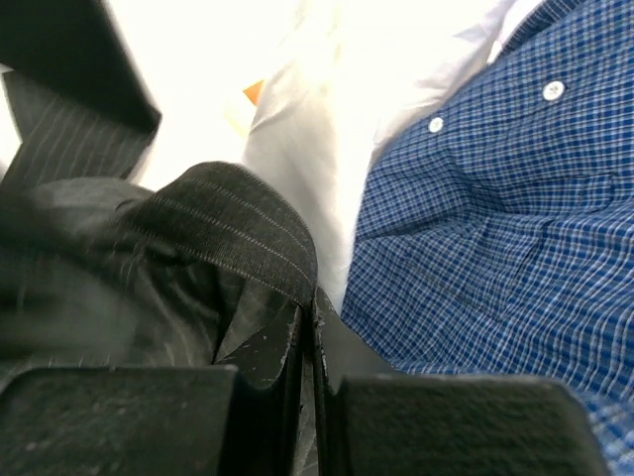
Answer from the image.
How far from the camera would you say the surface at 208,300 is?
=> 19.7 cm
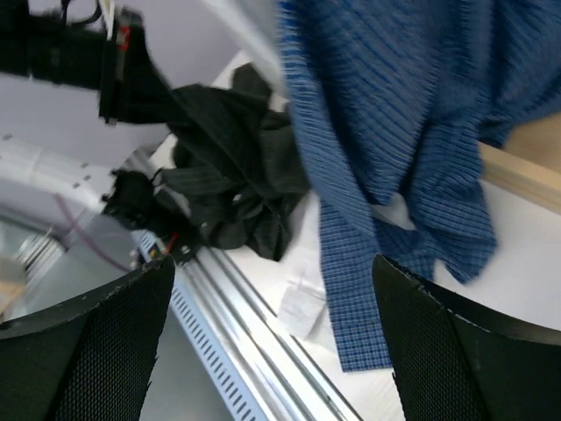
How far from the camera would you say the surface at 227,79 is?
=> 76.8 cm
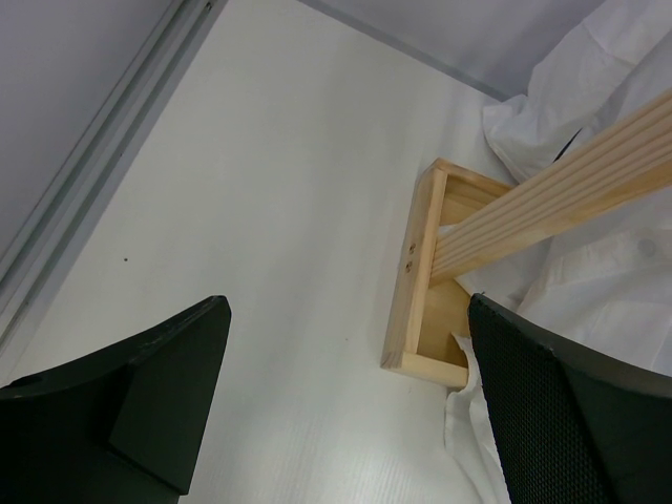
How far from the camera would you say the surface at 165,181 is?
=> 41.4 cm
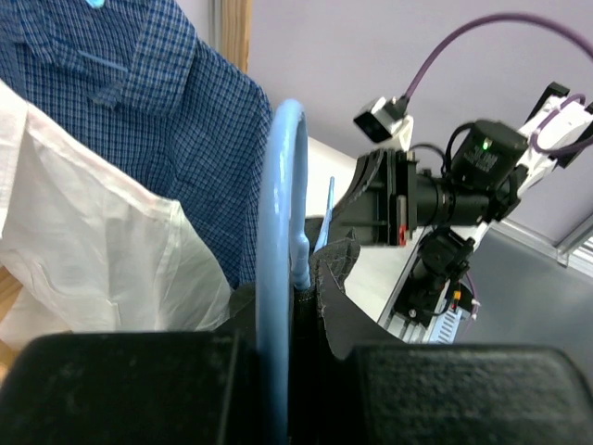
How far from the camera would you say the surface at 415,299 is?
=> 67.7 cm
